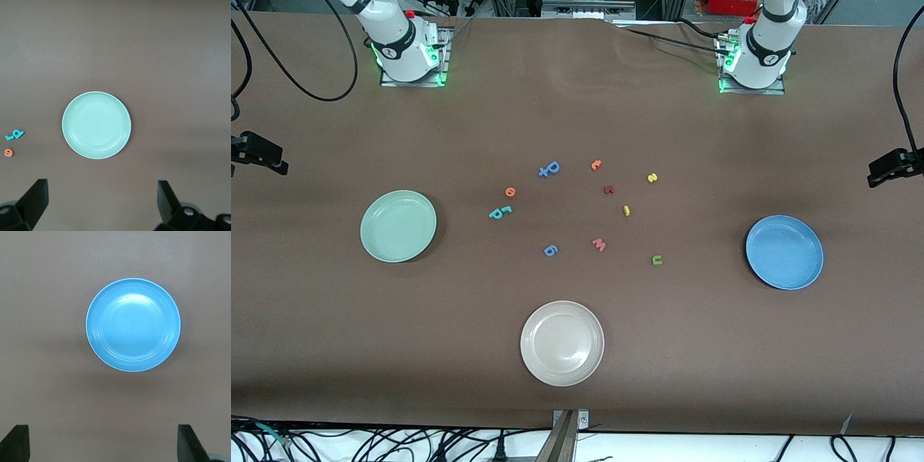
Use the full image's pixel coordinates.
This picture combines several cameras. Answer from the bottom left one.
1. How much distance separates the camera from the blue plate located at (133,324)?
It's roughly 54.1 cm from the lens.
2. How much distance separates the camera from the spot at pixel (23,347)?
It's roughly 57.3 cm from the lens.
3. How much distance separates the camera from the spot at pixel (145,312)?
It's roughly 53.4 cm from the lens.
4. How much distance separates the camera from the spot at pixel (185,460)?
It's roughly 13.6 cm from the lens.
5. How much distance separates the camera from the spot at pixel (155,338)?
It's roughly 54.3 cm from the lens.
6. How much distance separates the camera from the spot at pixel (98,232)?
It's roughly 50.9 cm from the lens.
